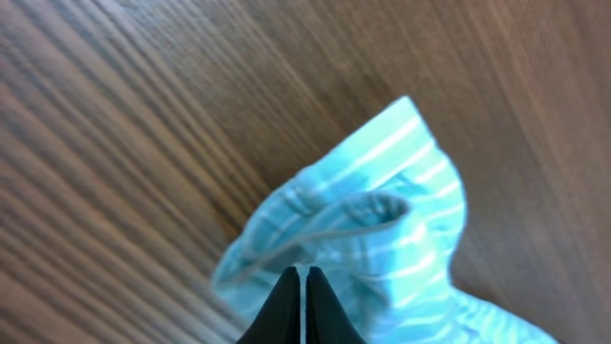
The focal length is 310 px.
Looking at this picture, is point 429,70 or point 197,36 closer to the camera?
point 197,36

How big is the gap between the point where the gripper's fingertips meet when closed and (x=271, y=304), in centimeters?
2.7

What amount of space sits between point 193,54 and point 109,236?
0.076m

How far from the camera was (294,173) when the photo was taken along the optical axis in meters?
0.133

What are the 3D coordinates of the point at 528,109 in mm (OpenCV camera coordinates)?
(118, -34, 162)

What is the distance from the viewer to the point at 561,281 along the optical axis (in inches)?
7.95

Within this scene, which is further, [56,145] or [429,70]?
[429,70]

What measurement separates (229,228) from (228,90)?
0.057 metres

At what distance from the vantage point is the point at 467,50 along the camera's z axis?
5.67 inches

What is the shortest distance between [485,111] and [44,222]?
0.644ft

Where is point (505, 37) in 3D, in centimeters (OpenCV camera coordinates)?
(9.7, -6.5, 14.8)

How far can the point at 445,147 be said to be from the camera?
0.152 meters

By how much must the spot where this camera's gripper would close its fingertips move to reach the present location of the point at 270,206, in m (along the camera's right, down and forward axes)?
(-0.013, -0.020, 0.029)

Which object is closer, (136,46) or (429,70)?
(136,46)

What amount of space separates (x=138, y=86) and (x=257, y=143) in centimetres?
4.7

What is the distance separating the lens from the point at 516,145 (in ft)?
0.542

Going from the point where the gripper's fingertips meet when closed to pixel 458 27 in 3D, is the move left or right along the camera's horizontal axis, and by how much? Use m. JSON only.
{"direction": "right", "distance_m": 0.071}

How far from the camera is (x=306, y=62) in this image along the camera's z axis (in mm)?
125

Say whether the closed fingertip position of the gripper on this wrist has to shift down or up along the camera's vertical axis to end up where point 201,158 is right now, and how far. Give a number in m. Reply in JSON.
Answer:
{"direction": "up", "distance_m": 0.039}

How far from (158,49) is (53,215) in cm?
7.1

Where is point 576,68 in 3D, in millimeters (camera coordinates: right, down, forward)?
(146, -56, 165)

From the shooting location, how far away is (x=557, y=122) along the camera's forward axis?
0.558 ft

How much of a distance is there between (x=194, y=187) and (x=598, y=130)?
0.226m

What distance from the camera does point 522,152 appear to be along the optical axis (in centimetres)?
16.8

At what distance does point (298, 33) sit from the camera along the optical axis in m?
0.121
